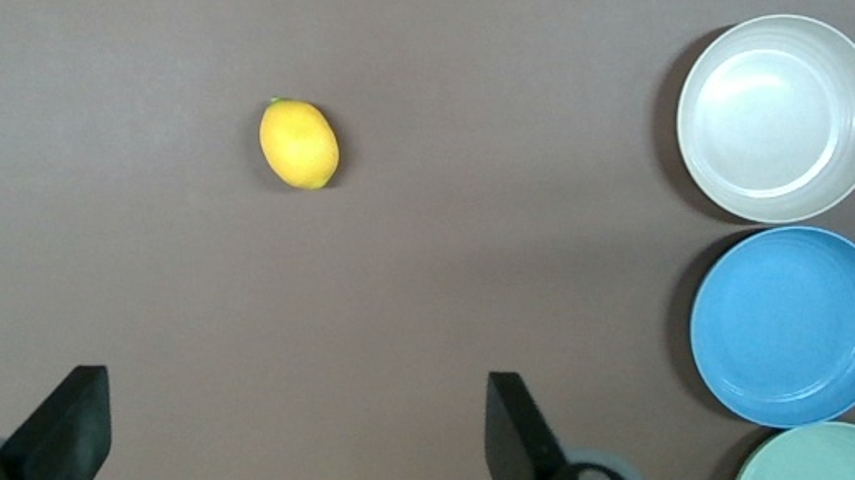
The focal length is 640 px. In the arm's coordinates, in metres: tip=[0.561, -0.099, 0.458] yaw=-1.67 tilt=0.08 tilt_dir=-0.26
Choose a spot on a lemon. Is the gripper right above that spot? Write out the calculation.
Lemon: pixel (298, 144)
Spot straight below the gripper: (324, 219)
Error right in the picture ≈ -0.020 m
Error up in the picture ≈ 0.072 m
Picture right, in the arm's axes = (cos(yaw), sin(yaw)) = (cos(-1.67), sin(-1.67)) = (-0.099, -0.995)
Picture up, in the arm's axes = (-sin(yaw), cos(yaw)) = (0.995, -0.099)
Move = error right * picture right + error up * picture up = -0.020 * (-0.099, -0.995) + 0.072 * (0.995, -0.099) = (0.074, 0.013) m
New position = tip + move = (0.561, -0.099) + (0.074, 0.013) = (0.635, -0.086) m
Distance to move = sqrt(0.074^2 + 0.013^2) = 0.075 m
Lined up (within 0.02 m)? 0.075 >= 0.02, so no
